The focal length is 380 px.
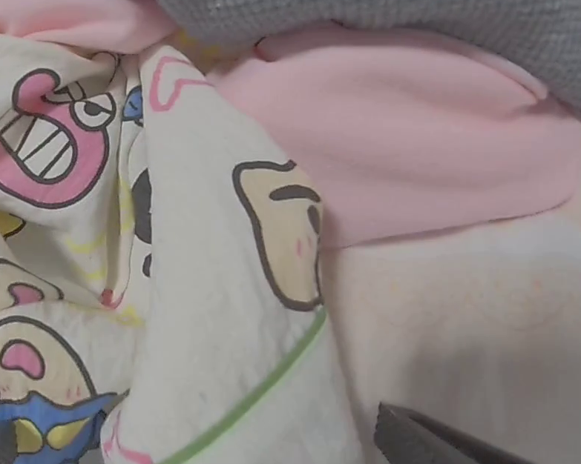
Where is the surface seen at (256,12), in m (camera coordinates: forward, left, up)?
(0.076, 0.005, 0.047)

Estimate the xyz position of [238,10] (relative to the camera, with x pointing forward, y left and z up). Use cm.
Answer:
(7.6, 0.9, 4.8)

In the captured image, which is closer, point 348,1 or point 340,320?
point 348,1

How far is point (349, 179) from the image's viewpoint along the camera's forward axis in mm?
99

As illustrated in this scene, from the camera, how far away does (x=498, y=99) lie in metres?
0.09

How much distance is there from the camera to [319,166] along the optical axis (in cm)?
9.8

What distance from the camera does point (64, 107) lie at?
8.9 cm

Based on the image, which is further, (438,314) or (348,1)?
(438,314)

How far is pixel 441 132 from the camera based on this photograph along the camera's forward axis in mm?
92

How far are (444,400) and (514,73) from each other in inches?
3.12

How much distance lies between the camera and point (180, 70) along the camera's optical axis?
0.286 ft

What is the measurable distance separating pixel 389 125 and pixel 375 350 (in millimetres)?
54

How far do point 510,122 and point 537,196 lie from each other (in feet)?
0.07

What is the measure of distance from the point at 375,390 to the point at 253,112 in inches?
2.82

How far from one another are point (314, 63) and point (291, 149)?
0.02 meters

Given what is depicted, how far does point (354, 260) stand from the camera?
109 millimetres

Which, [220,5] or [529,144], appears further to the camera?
[529,144]

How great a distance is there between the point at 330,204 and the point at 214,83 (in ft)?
0.14

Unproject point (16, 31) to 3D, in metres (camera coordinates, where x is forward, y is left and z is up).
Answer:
(0.084, 0.075, 0.060)

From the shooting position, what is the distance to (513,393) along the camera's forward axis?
3.22 inches

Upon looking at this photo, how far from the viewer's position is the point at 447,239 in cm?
10.7
